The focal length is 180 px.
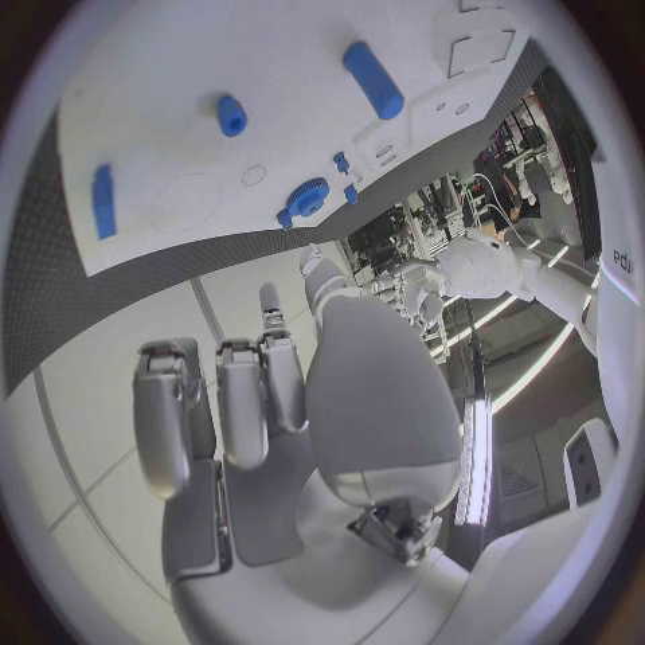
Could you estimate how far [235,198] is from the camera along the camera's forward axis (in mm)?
158

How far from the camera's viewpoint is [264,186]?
16.7cm

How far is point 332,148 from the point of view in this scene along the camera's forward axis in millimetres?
160

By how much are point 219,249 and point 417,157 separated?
385 mm

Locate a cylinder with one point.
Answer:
[372,79]

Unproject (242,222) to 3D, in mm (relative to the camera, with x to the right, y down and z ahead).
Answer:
(-96, -105, 212)

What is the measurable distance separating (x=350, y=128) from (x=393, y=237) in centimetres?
170.3

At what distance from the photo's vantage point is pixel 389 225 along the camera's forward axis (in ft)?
5.206

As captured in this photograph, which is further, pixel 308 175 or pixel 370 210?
pixel 370 210

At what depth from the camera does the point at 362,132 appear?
148mm

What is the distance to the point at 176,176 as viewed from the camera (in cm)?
8.8

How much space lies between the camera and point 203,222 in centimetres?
15.9

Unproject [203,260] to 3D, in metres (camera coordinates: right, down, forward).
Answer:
(-0.169, -0.076, 0.236)

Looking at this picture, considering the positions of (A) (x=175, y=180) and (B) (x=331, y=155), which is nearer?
(A) (x=175, y=180)

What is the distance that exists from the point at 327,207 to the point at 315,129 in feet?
0.695

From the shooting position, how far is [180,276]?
22.6 centimetres

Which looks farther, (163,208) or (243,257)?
(243,257)

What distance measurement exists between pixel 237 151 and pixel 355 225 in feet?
1.891
